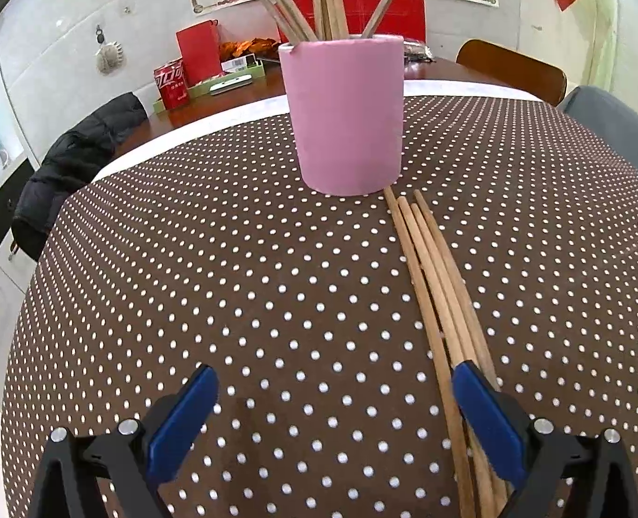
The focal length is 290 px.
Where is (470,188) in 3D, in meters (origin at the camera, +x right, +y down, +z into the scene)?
(0.115, -0.057, 0.193)

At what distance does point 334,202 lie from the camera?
19.9 centimetres

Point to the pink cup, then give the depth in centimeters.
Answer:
[346,117], 15.6 centimeters

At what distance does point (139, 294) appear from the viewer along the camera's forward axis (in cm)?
16.7

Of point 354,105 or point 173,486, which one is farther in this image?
point 354,105

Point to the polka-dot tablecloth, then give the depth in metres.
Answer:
(239, 275), 0.165 metres

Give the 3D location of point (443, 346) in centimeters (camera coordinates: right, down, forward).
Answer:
(5.7, 3.9, 11.9)

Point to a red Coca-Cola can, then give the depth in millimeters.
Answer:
(170, 84), 488 millimeters

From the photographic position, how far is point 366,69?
0.13m

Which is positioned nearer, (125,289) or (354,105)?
(354,105)

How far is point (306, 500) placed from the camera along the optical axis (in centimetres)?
8.4

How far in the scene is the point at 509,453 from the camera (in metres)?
0.05

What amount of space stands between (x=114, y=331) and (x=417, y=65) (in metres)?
0.73

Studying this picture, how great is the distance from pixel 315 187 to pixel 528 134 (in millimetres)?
280

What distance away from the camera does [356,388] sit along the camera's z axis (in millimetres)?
114

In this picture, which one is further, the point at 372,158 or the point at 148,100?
the point at 148,100

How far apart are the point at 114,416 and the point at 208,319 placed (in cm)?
8.5

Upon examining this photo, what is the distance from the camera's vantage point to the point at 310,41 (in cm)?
16.3

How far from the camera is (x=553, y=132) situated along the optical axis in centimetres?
26.8

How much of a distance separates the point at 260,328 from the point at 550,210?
225 mm
